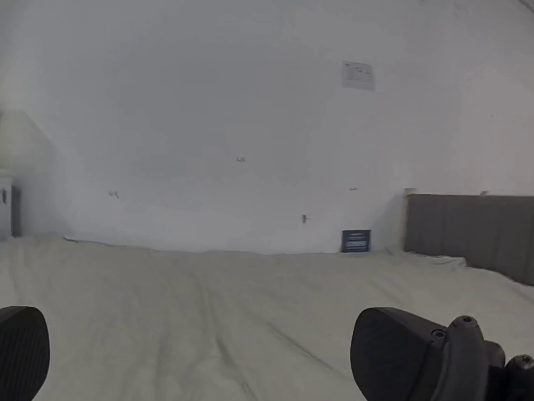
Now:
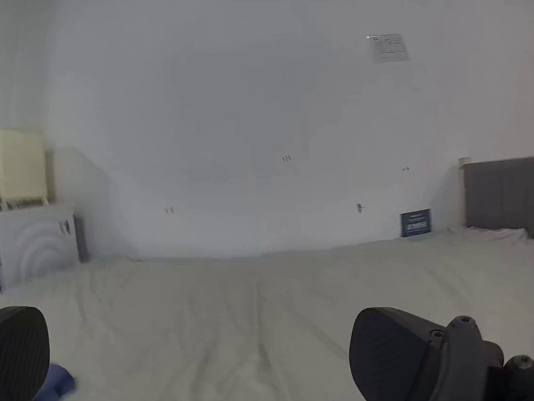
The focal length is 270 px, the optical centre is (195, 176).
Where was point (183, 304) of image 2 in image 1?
[128, 291]
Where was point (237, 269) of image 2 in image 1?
[180, 262]
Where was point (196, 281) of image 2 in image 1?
[139, 270]
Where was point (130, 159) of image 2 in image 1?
[82, 135]
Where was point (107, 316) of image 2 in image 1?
[46, 297]
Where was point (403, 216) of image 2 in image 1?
[345, 233]
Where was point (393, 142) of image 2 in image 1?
[346, 163]
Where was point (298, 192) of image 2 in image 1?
[247, 195]
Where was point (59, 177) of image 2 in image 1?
[3, 142]
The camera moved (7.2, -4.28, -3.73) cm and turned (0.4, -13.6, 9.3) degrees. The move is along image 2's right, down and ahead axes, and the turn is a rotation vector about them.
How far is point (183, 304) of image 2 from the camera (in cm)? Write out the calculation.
Same point in image 1: (128, 291)
Lens distortion: too large to triangulate
Estimated depth ≈ 74.1 cm
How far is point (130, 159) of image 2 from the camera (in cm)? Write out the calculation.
Same point in image 1: (82, 135)
Lens distortion: too large to triangulate
Estimated depth ≈ 155.4 cm
